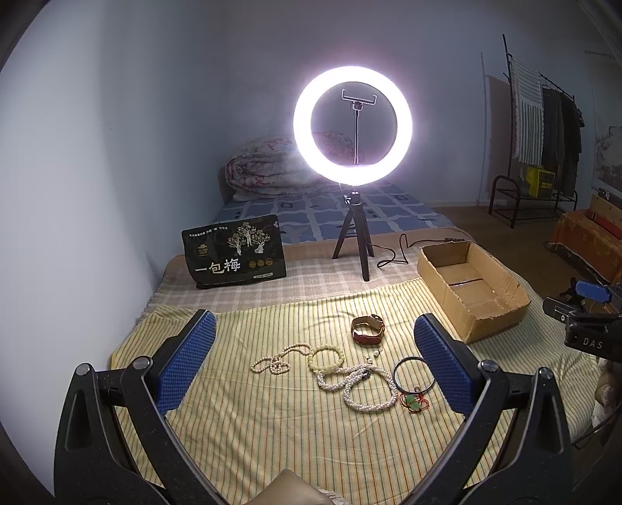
[request] What's the actual width across the black bag?
[reply] Approximately 14.8 cm.
[request] Find which of the striped cloth located at (245,427) and the black tripod located at (353,197) lies farther from the camera.
[reply] The black tripod.
[request] What's the length of the vector from the brown watch located at (374,321) to the black bag located at (243,251)?
[reply] Approximately 32.9 cm.
